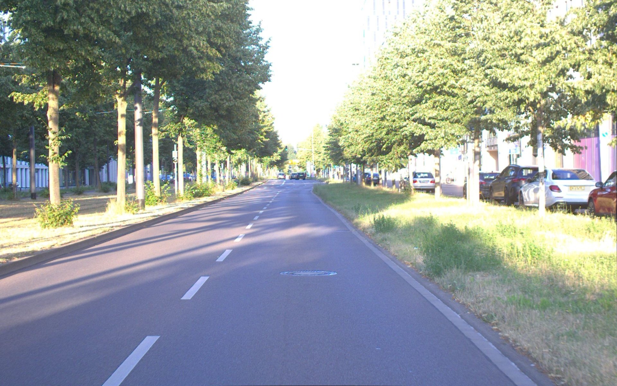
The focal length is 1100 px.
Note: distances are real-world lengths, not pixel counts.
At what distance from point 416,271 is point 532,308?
6218 mm

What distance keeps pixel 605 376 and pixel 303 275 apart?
30.6ft

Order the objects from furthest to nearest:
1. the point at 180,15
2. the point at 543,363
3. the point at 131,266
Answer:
the point at 180,15 → the point at 131,266 → the point at 543,363

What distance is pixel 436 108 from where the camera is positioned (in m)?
38.2

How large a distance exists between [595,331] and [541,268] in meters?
5.33

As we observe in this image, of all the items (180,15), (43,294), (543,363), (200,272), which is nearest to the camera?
(543,363)

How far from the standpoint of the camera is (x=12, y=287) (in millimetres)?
14986

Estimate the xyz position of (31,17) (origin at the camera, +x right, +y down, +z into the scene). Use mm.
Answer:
(-6107, -3781, 24468)

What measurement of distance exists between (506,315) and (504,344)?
99 cm

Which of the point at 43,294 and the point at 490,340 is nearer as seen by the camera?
the point at 490,340

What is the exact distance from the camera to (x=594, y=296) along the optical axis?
447 inches

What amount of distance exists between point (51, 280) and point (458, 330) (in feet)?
24.6

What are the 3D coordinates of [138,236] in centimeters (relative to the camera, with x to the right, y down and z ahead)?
(-413, 116, 2706)

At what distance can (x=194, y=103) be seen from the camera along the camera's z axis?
54.6m

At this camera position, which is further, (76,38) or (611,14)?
(76,38)

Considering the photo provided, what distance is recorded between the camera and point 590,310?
1050 cm

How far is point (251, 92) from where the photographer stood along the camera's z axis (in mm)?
54684

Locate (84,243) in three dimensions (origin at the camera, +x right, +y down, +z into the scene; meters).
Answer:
(-4.51, 1.11, 22.38)

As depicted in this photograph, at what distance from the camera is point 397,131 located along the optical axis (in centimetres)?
5724

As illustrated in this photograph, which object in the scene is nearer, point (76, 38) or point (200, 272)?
point (200, 272)

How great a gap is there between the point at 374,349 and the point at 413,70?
37.0 metres

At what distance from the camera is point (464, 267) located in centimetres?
1476

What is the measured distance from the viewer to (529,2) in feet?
90.1
